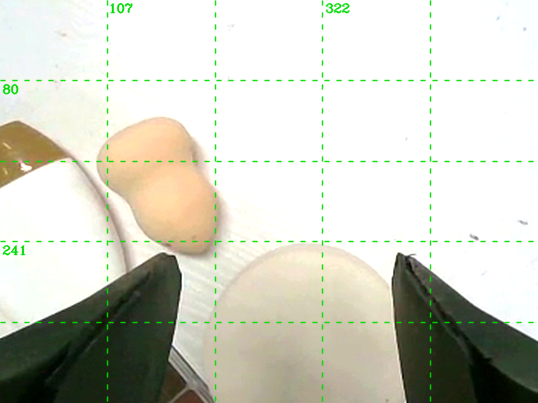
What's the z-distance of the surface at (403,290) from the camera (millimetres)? 135
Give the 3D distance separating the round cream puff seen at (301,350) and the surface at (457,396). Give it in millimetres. 156
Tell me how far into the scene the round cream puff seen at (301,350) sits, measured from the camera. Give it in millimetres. 239
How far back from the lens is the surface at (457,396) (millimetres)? 87
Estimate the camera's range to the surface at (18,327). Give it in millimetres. 252
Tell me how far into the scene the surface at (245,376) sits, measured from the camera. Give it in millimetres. 241
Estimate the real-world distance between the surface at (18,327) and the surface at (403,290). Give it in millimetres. 183
